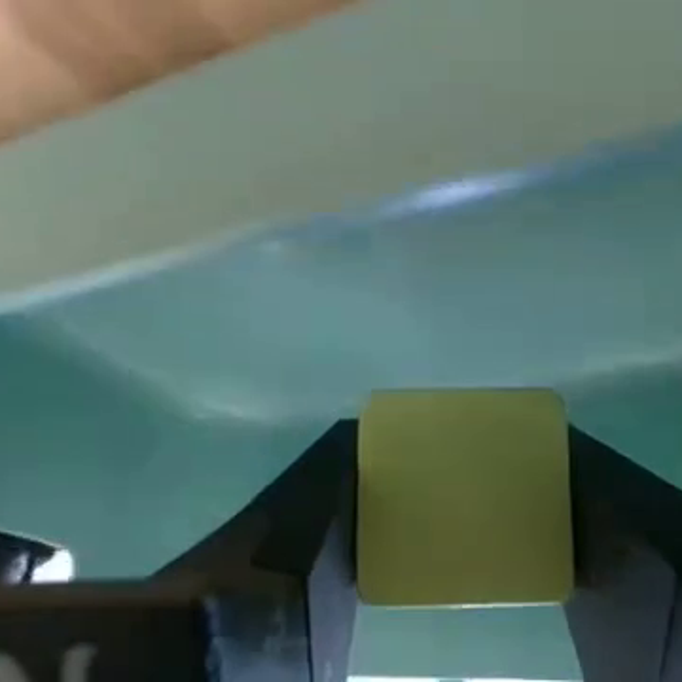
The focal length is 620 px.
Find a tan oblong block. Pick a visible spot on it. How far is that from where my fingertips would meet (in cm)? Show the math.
Where the fingertips would meet: at (462, 446), depth ≈ 10.9 cm
Tan oblong block: at (463, 514), depth ≈ 8.4 cm
Ahead = object depth - fingertip depth = 8.4 - 10.9 = -2.5 cm
Right of the fingertips ≈ -0.2 cm
Down from the fingertips ≈ 0.5 cm
Total distance = √(ahead² + right² + down²) = √((-2.5)² + (-0.2)² + 0.5²) = 2.6 cm
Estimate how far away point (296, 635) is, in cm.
5.0
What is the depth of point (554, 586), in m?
0.083
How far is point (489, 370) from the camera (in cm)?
16.7
